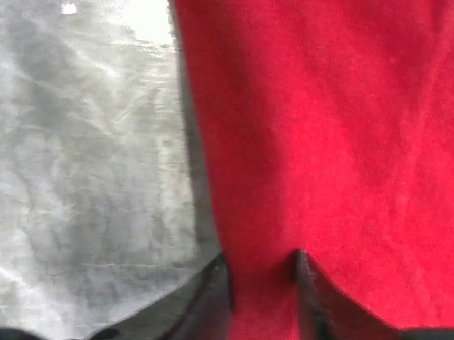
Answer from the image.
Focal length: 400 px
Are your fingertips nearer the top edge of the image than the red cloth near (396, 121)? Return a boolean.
False.
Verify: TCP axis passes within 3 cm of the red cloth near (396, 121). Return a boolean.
False
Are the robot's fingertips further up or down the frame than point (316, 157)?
Down.
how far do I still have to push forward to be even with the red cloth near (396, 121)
1.7 in.
